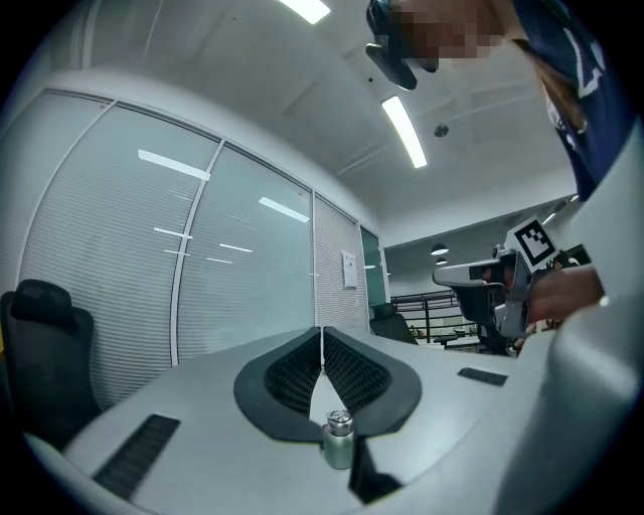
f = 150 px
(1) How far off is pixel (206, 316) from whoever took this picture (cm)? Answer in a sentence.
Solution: From the viewpoint of this photo, pixel (206, 316) is 74.7 centimetres away.
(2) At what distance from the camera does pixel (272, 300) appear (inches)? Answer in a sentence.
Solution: Relative to the camera, pixel (272, 300) sits at a depth of 43.4 inches.
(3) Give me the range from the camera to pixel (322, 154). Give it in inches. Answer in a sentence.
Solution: The camera is separated from pixel (322, 154) by 87.2 inches.
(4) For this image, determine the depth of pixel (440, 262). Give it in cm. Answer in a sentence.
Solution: The distance from the camera to pixel (440, 262) is 342.7 centimetres.
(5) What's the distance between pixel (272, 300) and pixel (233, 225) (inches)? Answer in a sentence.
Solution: Pixel (233, 225) lies at a distance from pixel (272, 300) of about 24.4 inches.
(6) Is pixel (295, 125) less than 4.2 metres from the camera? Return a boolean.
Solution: True
